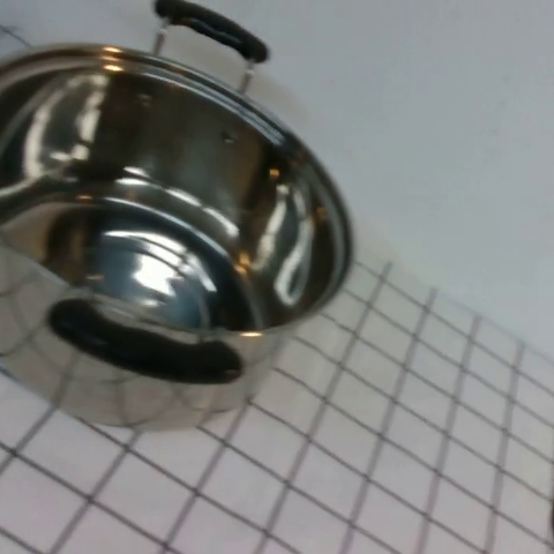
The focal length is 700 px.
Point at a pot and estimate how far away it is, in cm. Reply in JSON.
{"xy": [158, 231], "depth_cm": 50.8}
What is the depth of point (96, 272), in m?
0.48
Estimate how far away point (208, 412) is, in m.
0.44
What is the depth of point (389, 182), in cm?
60.3
